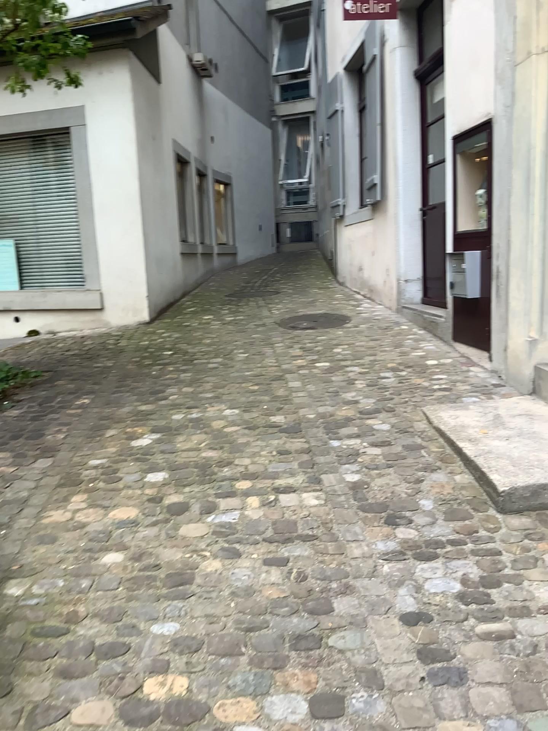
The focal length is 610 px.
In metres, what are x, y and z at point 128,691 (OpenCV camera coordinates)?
(-0.40, 0.93, 1.70)

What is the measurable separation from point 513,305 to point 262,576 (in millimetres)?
2517

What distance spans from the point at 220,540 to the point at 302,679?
73 cm

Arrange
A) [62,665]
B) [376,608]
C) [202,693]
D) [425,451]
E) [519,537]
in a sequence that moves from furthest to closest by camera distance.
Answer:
1. [425,451]
2. [519,537]
3. [376,608]
4. [62,665]
5. [202,693]

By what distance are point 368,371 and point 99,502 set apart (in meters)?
2.20

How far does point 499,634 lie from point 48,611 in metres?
1.43

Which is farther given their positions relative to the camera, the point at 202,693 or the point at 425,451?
the point at 425,451

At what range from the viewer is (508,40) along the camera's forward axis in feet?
11.5

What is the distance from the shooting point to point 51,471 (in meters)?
3.03

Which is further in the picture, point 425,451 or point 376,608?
point 425,451

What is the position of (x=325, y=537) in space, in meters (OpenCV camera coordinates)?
(0.20, 0.70, 2.38)

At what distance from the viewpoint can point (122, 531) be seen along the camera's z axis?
2443mm

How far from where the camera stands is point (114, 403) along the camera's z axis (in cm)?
397

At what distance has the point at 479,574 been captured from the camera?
212 centimetres

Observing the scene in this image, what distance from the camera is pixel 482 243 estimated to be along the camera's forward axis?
4480 mm

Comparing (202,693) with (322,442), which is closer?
(202,693)

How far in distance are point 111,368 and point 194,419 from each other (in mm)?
1412

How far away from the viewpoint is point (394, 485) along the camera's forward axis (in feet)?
8.91

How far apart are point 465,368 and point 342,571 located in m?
2.34

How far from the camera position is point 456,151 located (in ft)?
14.7

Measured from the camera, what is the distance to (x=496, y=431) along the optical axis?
301 cm

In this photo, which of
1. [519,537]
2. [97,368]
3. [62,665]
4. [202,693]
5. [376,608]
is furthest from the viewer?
[97,368]

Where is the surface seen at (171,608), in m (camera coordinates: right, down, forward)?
(-0.33, 0.82, 2.00)
